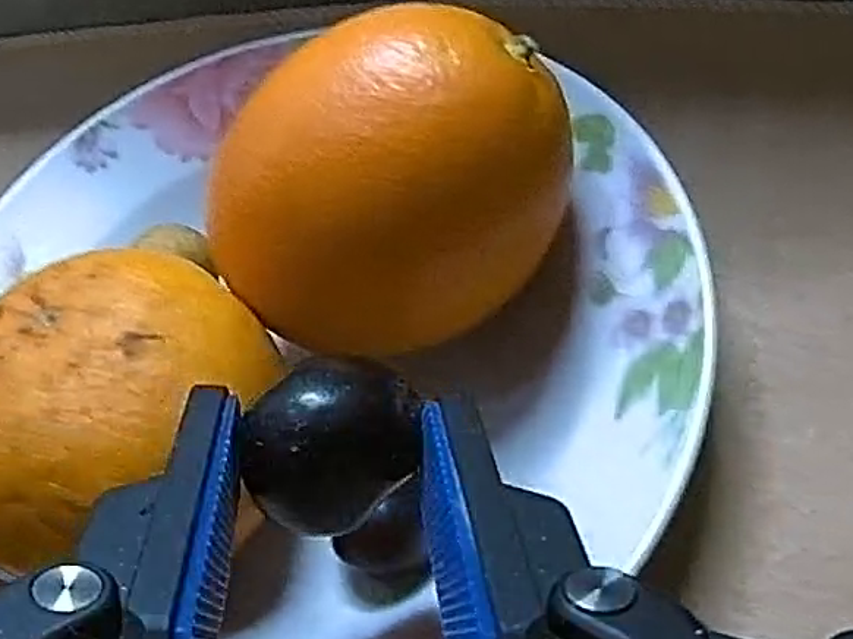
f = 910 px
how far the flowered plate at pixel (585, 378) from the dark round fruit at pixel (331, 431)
2.6 inches
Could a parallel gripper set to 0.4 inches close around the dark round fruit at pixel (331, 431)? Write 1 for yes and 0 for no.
0
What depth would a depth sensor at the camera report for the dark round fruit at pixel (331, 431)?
4.7 inches
